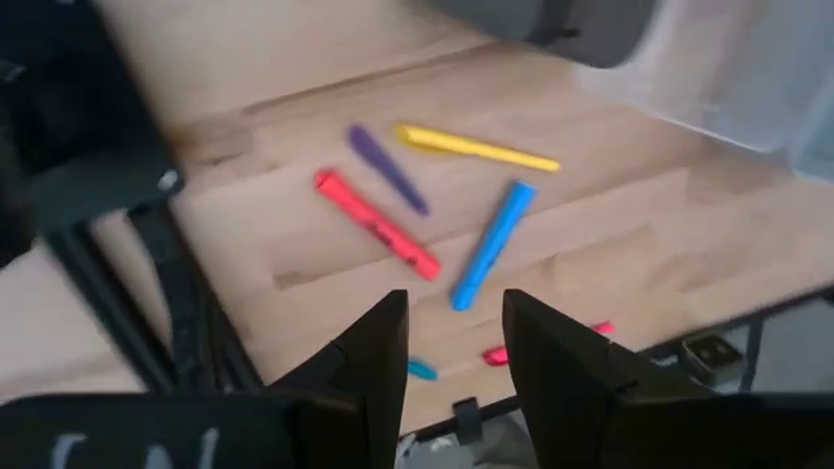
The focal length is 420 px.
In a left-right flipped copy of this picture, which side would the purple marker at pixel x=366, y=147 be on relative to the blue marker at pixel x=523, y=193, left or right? Right.
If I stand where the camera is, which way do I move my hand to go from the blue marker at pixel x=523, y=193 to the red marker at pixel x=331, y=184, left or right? Left.
